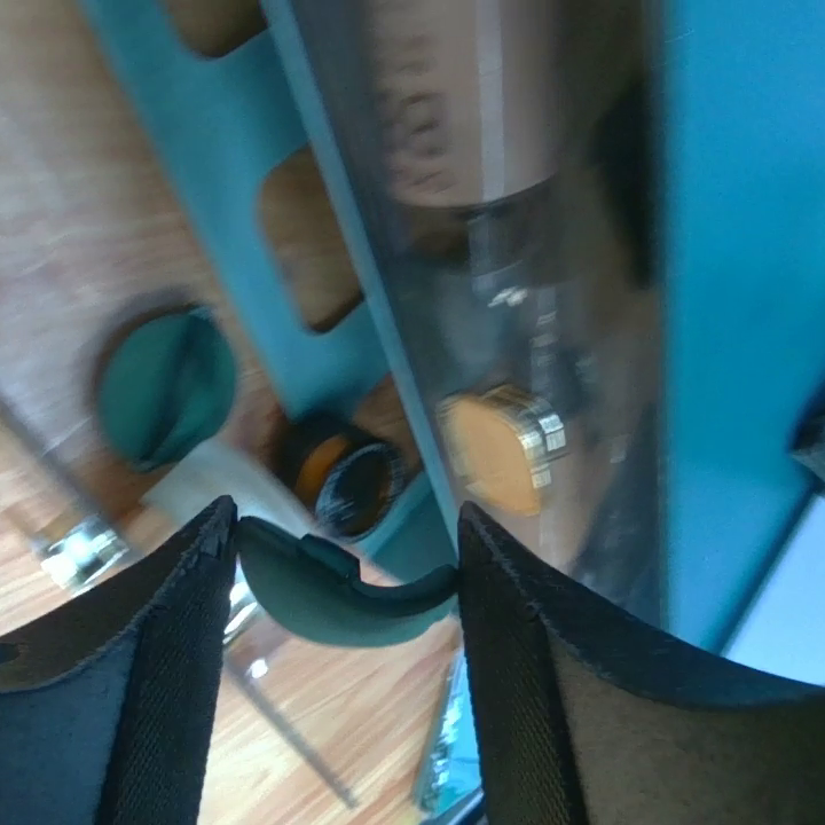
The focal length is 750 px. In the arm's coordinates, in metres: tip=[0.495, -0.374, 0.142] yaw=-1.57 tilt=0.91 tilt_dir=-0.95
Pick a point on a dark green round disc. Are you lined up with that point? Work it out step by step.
Dark green round disc: pixel (346, 602)
Where the gripper would land if lowered vertically: (59, 372)
Offset right in the image ≈ -0.011 m, after correcting for the viewing angle (in raw pixels, the point is right of the landing spot)
Offset up in the image ≈ -0.011 m
Image right, in the arm's axes = (cos(yaw), sin(yaw)) = (cos(-1.57), sin(-1.57)) = (0.001, -1.000)
Image up, in the arm's axes = (-sin(yaw), cos(yaw)) = (1.000, 0.001)
Move = offset right · image right + offset up · image up = -0.011 · (0.001, -1.000) + (-0.011) · (1.000, 0.001) = (-0.011, 0.011) m
New position = tip + move = (0.495, -0.374) + (-0.011, 0.011) = (0.484, -0.363) m
Length of the move = √((-0.011)² + 0.011²) = 0.016 m
Lined up (within 0.02 m)? 0.016 < 0.02, so yes
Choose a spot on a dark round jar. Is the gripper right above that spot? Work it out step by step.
Dark round jar: pixel (350, 481)
Where the gripper would land if lowered vertically: (59, 372)
Offset right in the image ≈ 0.095 m
Offset up in the image ≈ -0.061 m
Image right, in the arm's axes = (cos(yaw), sin(yaw)) = (cos(-1.57), sin(-1.57)) = (0.001, -1.000)
Image up, in the arm's axes = (-sin(yaw), cos(yaw)) = (1.000, 0.001)
Move = offset right · image right + offset up · image up = 0.095 · (0.001, -1.000) + (-0.061) · (1.000, 0.001) = (-0.061, -0.095) m
New position = tip + move = (0.495, -0.374) + (-0.061, -0.095) = (0.434, -0.469) m
Length of the move = √((-0.061)² + (-0.095)²) = 0.113 m
Lined up (within 0.02 m)? 0.113 ≥ 0.02, so no
